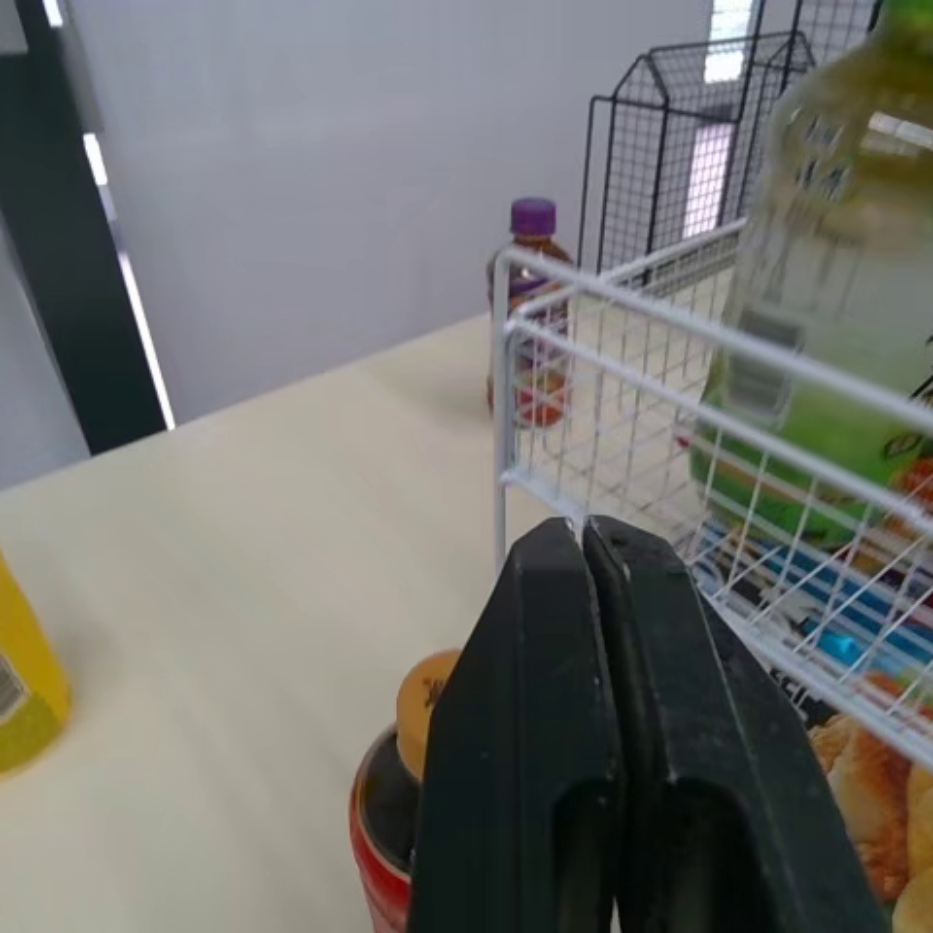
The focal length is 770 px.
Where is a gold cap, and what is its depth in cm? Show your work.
Pixel: (422, 685)
Endpoints: (402, 761), (435, 654)
Span in the image = √((435 − 402)² + (761 − 654)²) = 112 px
Real span ≈ 2.6 cm
Distance = focal length × real span ÷ span in the image = 770 × 2.6 ÷ 112 = 17.9 cm
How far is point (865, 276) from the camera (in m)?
0.184
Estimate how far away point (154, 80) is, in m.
0.665
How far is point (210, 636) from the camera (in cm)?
39.9
